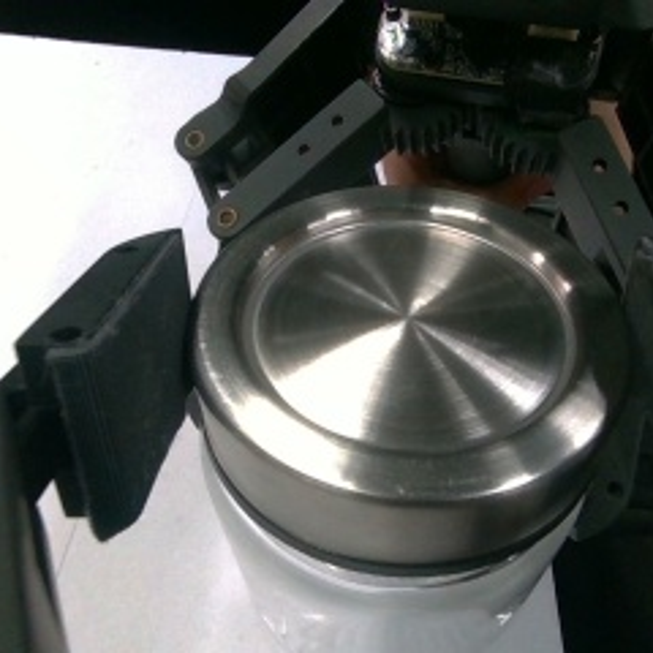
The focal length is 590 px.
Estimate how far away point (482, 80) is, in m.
0.120
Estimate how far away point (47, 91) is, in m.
0.455
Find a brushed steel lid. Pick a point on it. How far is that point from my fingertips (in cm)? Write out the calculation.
Where the fingertips would meet: pixel (396, 301), depth ≈ 10.8 cm
Brushed steel lid: pixel (412, 330), depth ≈ 9.1 cm
Ahead = object depth - fingertip depth = 9.1 - 10.8 = -1.7 cm
Right of the fingertips ≈ 0.2 cm
Down from the fingertips ≈ 0.5 cm
Distance = √(ahead² + right² + down²) = √((-1.7)² + 0.2² + 0.5²) = 1.8 cm
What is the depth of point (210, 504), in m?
0.257
